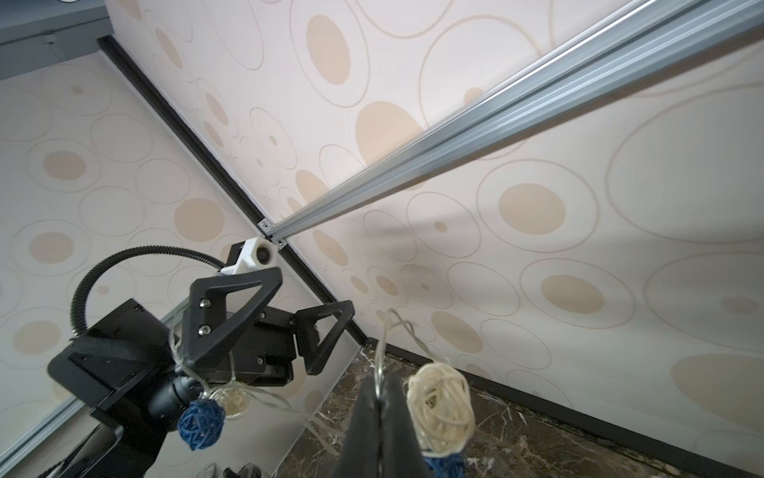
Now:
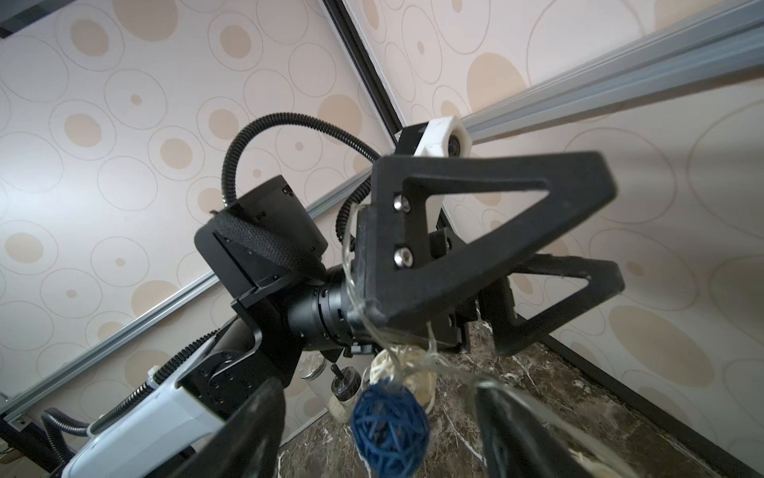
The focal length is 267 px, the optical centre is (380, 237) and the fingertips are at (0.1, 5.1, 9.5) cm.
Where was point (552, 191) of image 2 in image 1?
[263, 285]
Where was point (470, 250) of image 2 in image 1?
[233, 318]
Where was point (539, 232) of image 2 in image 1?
[257, 303]
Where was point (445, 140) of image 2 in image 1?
[254, 253]
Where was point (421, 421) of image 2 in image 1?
[217, 413]
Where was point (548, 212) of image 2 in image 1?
[260, 294]
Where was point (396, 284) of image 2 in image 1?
[199, 344]
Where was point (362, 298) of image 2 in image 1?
[182, 357]
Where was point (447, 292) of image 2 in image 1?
[222, 340]
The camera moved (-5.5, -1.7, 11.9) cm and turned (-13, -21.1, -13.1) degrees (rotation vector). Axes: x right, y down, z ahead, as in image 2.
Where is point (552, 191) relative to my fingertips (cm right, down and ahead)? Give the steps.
In image 1: (263, 285)
Lens distortion: small
Corrected for the turn = (263, 285) rotated by (13, 21.1, 13.1) degrees = (368, 208)
Disparity in x = 368 - 552 = -184 px
Pixels from centre = 368 - 380 = -12 px
Depth = (focal length × move right - pixels from centre × move ahead) / disparity = (267 × (-5.5) - (-12) × 11.9) / (-184) = (-1468.5 - (-142.8)) / (-184) = -1325.7 / (-184) = 7.2 cm
Right of the camera = (x - centre x) × depth / focal length = (552 - 380) × 7.2 / 267 = 4.6 cm
Down from the camera = (y - centre y) × depth / focal length = (191 - 237) × 7.2 / 267 = -1.2 cm
From the fingertips = (right, down, depth) - fingertips = (4.6, -1.2, 7.2) - (0.1, 5.1, 9.5) = (4.5, -6.3, -2.3) cm
Between the fingers? no
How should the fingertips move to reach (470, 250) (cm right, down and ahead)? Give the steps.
In image 1: (233, 318)
Lens distortion: small
Corrected for the turn = (233, 318) rotated by (13, 21.1, 13.1) degrees = (340, 230)
Disparity in x = 340 - 470 = -130 px
Pixels from centre = 340 - 380 = -40 px
Depth = (focal length × move right - pixels from centre × move ahead) / disparity = (267 × (-5.5) - (-40) × 11.9) / (-130) = (-1468.5 - (-476)) / (-130) = -992.5 / (-130) = 7.6 cm
Right of the camera = (x - centre x) × depth / focal length = (470 - 380) × 7.6 / 267 = 2.6 cm
Down from the camera = (y - centre y) × depth / focal length = (250 - 237) × 7.6 / 267 = 0.4 cm
From the fingertips = (right, down, depth) - fingertips = (2.6, 0.4, 7.6) - (0.1, 5.1, 9.5) = (2.5, -4.7, -1.9) cm
Between the fingers? no
